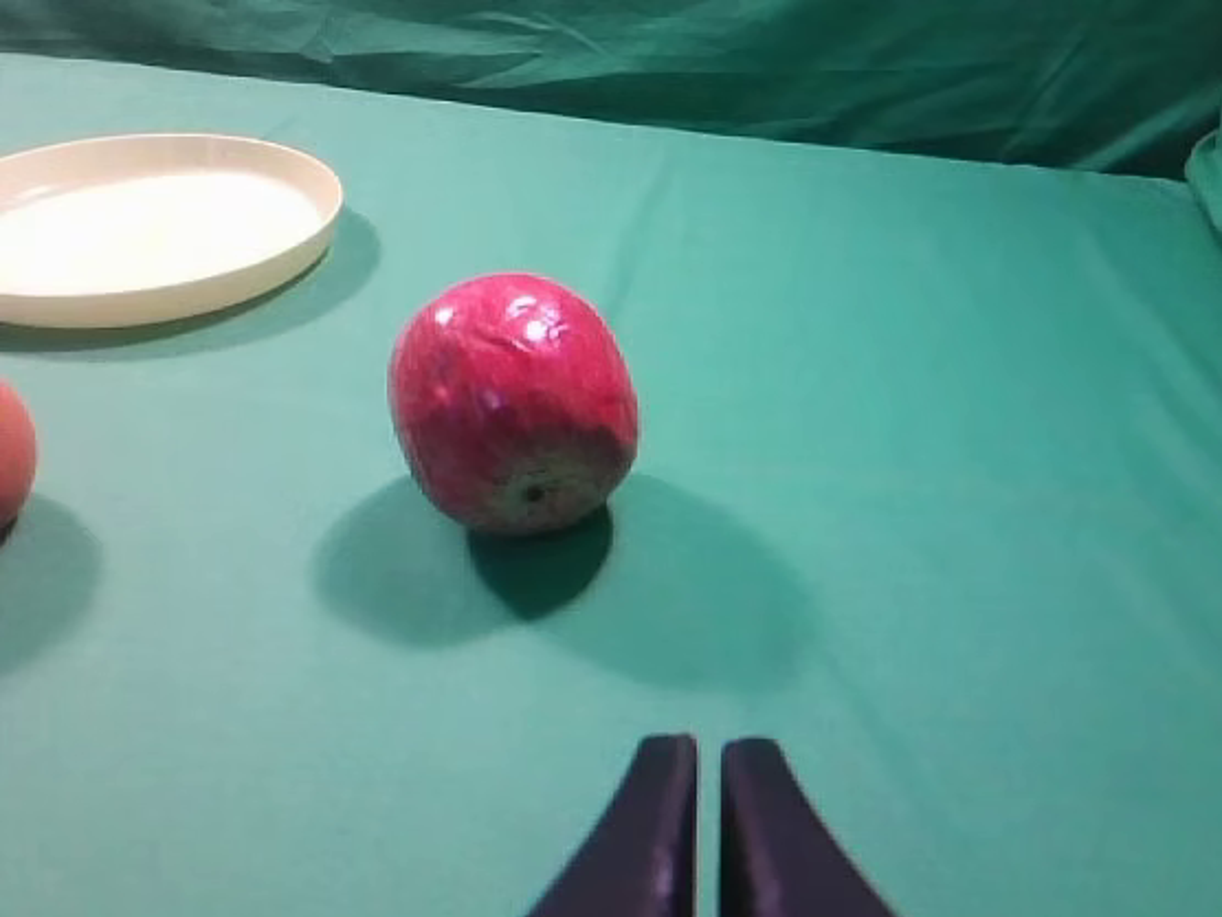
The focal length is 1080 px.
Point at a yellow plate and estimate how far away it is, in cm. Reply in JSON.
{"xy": [161, 221], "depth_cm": 53.7}
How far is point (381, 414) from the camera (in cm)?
41.7
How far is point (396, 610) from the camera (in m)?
0.332
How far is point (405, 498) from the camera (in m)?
0.376
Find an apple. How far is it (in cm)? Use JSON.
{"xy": [517, 401], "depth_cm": 30.4}
